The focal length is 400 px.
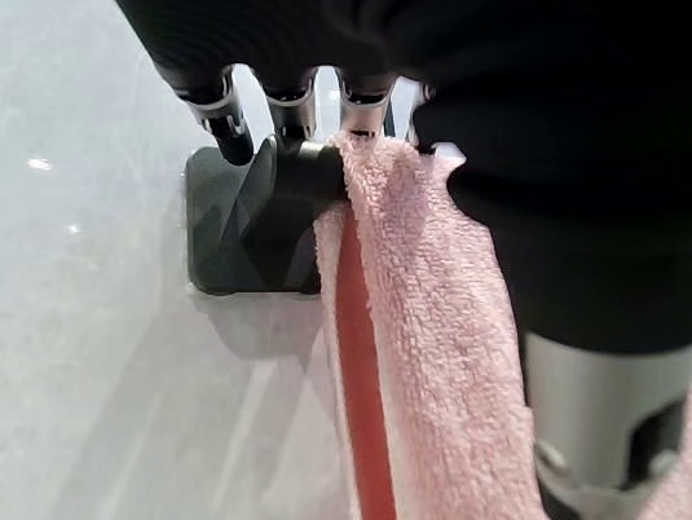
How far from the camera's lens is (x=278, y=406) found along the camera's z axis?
0.200 meters

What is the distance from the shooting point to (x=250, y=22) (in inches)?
3.13

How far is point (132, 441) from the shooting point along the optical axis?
0.572 feet

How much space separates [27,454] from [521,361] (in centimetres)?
19.1

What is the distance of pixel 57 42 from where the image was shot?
0.676 feet

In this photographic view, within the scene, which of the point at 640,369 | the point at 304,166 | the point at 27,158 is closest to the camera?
the point at 640,369

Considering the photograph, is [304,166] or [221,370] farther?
[221,370]

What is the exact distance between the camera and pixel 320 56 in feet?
0.284

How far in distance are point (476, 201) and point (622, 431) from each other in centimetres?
4.8

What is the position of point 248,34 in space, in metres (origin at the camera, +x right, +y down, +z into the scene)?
(-0.020, -0.046, 0.083)

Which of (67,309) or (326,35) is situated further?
(67,309)

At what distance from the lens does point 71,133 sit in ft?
0.650

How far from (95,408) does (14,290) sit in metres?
0.061

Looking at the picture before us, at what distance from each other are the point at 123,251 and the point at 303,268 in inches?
3.43

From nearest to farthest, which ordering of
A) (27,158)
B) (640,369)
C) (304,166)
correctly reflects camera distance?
1. (640,369)
2. (304,166)
3. (27,158)

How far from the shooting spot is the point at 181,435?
18.2 cm

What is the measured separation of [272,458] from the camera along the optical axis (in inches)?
7.59

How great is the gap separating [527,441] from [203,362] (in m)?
0.142

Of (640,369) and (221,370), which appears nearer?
(640,369)

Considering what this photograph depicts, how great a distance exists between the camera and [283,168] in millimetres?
151

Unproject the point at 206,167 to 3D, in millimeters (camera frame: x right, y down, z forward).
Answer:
(-75, -50, 217)

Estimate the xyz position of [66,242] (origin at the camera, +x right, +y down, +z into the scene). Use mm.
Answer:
(-128, -8, 185)

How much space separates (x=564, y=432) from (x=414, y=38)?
0.234ft
